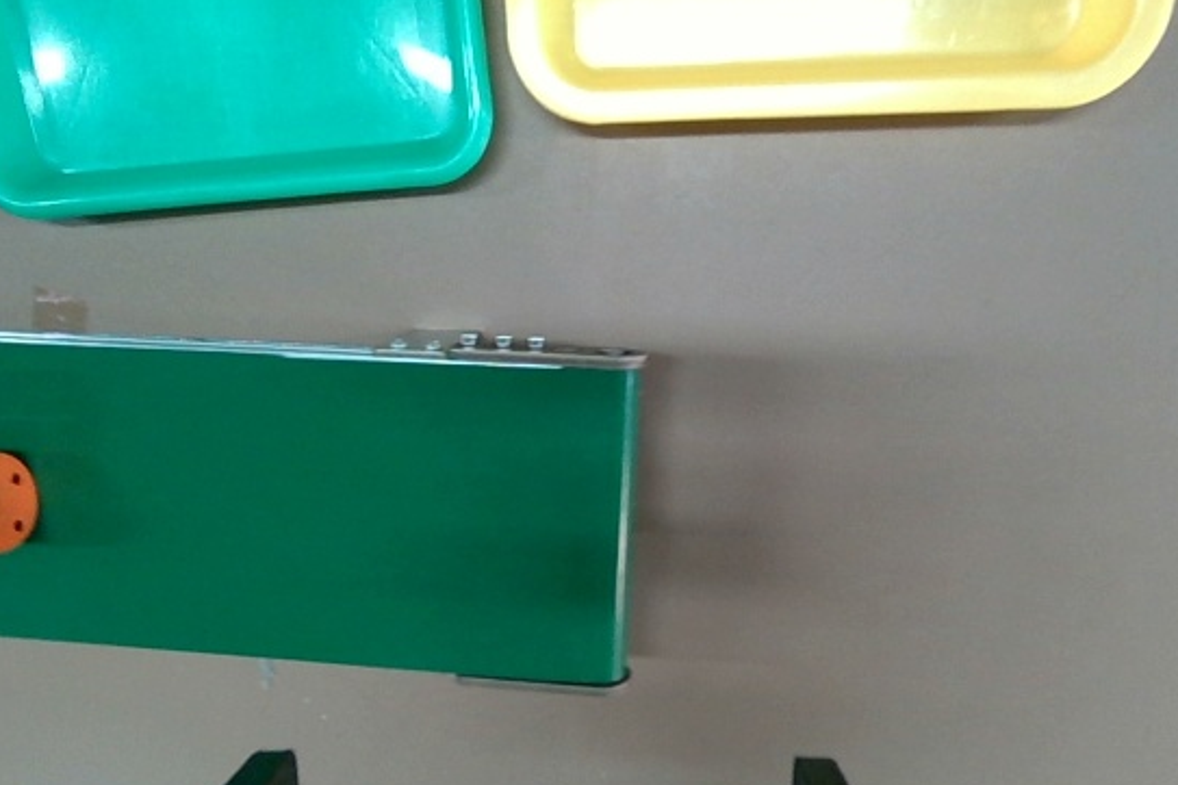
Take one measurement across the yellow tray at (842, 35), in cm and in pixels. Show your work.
Physical span ≈ 26.2 cm
Opposite edges: (508, 36), (1163, 36)
Apparent span = 1163 - 508 = 655 px
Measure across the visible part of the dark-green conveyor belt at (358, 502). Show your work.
Physical span ≈ 27.3 cm
Opposite edges: (41, 487), (632, 516)
Apparent span = √((632 - 41)² + (516 - 487)²) = 592 px
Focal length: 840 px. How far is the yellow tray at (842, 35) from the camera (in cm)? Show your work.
Distance from the camera = focal length · physical span / apparent span = 840 · 26.2 / 655 = 33.6 cm
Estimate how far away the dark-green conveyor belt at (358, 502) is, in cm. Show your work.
Distance from the camera = focal length · physical span / apparent span = 840 · 27.3 / 592 = 38.7 cm
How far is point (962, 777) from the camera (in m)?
0.468
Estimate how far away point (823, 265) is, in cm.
39.2
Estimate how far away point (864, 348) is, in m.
0.401
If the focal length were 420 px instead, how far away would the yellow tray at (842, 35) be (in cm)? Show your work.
Distance from the camera = focal length · physical span / apparent span = 420 · 26.2 / 655 = 16.8 cm
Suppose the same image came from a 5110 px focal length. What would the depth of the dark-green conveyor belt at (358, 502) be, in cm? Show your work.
Distance from the camera = focal length · physical span / apparent span = 5110 · 27.3 / 592 = 235.6 cm
